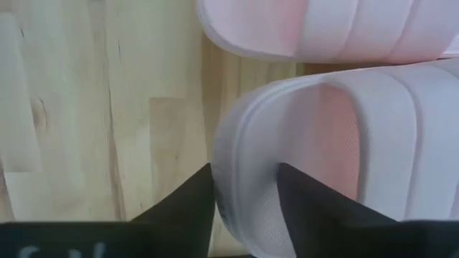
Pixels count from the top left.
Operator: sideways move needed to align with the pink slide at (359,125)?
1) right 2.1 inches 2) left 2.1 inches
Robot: 1) right 2.1 inches
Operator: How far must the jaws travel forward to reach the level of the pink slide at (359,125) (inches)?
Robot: 0.4 inches
